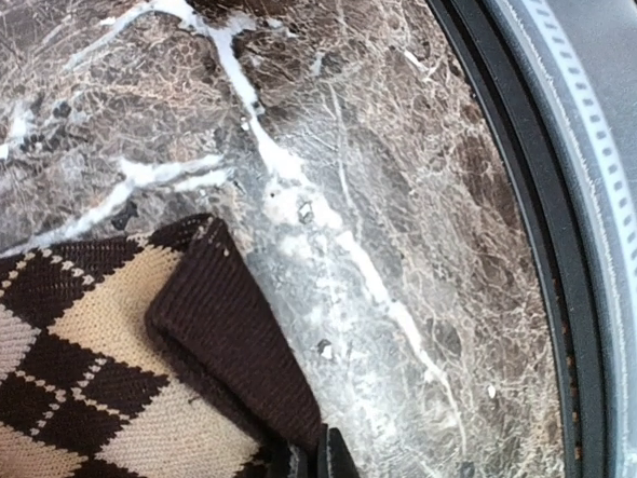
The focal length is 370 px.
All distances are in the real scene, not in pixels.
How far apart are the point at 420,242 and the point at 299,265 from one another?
4.3 cm

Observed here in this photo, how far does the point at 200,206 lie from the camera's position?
0.321 feet

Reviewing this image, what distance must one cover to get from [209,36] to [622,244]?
234 mm

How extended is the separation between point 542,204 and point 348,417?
4.91 inches

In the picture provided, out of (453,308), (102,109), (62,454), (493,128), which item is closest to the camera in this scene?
(62,454)

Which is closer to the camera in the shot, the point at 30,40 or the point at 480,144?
the point at 30,40

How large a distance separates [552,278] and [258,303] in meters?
0.13

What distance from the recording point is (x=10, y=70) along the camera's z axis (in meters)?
0.08

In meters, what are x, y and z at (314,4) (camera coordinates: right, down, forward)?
(-0.001, -0.089, 0.122)

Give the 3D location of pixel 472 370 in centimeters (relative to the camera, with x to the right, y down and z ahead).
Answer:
(5.6, 4.7, 12.1)

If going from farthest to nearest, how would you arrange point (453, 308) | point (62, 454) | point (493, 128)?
point (493, 128) > point (453, 308) > point (62, 454)

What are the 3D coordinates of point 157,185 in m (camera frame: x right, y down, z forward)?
(-0.044, -0.015, 0.095)

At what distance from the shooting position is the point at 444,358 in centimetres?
11.7

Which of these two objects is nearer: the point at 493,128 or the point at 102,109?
the point at 102,109

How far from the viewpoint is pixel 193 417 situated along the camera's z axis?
3.28 inches

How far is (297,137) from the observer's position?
0.364 ft

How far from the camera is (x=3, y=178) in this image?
0.08 meters

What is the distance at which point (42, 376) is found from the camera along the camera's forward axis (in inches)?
2.80

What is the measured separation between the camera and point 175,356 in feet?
0.27

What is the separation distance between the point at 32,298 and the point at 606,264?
9.54 inches

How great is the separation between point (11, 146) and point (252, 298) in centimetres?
8.5

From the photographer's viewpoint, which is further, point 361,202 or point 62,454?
point 361,202

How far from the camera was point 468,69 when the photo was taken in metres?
0.14
